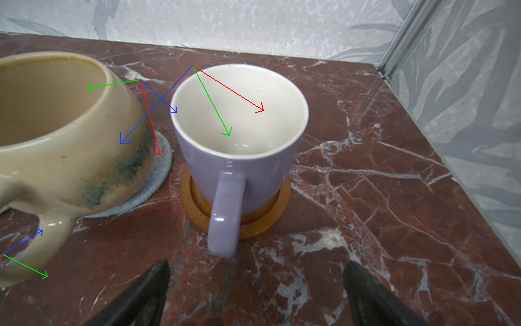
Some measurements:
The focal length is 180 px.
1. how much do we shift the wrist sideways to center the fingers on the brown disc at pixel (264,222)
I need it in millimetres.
right by 12 millimeters
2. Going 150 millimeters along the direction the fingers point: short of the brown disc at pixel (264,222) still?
no
